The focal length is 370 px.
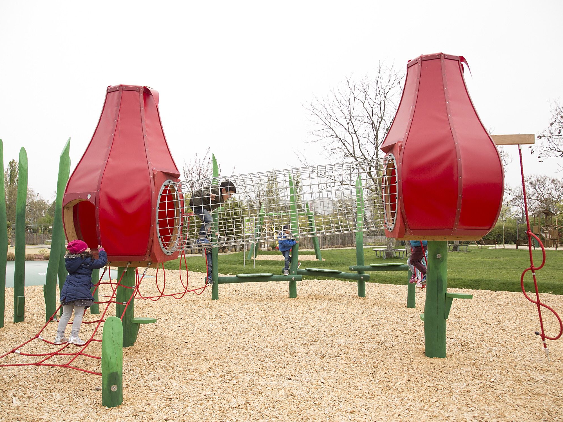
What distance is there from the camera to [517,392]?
3.43 metres

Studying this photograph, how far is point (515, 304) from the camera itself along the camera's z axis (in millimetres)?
7459

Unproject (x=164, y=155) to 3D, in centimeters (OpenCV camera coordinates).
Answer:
(-140, -66, 449)

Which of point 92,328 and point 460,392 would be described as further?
point 92,328

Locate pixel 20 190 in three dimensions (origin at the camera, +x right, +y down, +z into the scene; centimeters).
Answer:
(-407, -32, 583)

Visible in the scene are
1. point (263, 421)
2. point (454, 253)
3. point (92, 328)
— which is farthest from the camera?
point (454, 253)

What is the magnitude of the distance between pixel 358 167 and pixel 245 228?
1613 millimetres

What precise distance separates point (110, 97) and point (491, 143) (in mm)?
4294

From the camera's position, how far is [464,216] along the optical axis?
3.65 meters

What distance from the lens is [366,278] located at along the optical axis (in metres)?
7.95

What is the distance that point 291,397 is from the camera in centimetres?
334

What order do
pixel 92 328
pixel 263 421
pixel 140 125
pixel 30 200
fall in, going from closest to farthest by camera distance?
1. pixel 263 421
2. pixel 140 125
3. pixel 92 328
4. pixel 30 200

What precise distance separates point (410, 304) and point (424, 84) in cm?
455

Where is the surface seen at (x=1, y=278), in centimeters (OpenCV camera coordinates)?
(-425, 103, 569)

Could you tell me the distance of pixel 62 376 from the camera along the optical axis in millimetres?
3897

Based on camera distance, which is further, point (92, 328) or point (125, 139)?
point (92, 328)

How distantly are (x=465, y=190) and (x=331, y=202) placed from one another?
1725mm

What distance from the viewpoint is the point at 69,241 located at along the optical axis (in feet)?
14.4

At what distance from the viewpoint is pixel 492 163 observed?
3.65 m

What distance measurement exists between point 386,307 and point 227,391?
4489 mm

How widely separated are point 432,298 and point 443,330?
0.40m

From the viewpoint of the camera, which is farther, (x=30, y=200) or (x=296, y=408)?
(x=30, y=200)

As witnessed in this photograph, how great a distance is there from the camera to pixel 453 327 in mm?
5685
